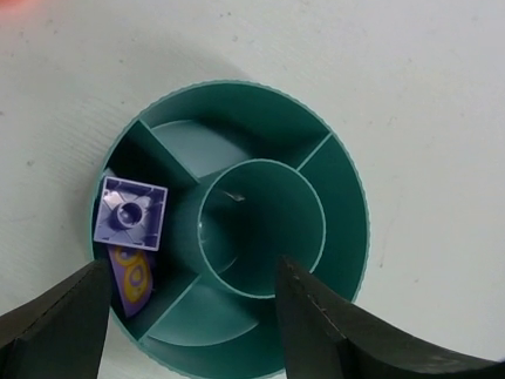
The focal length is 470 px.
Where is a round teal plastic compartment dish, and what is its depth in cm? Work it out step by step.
Location: (265, 187)
Endpoints: (218, 81), (258, 378)
Size in the image = sqrt((258 - 218)^2 + (378 - 81)^2) = 300 px
True size: about 15.0 cm
Distance from the camera = focal length * true size / size in the image = 470 * 15.0 / 300 = 23.5 cm
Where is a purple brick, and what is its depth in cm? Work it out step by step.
Location: (131, 205)
Endpoints: (125, 245), (135, 181)
Size in the image = sqrt((135 - 125)^2 + (245 - 181)^2) = 65 px
True size: about 3.1 cm
Distance from the camera = focal length * true size / size in the image = 470 * 3.1 / 65 = 22.4 cm
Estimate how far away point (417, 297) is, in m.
0.38
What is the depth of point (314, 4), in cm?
36.4
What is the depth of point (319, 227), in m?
0.22
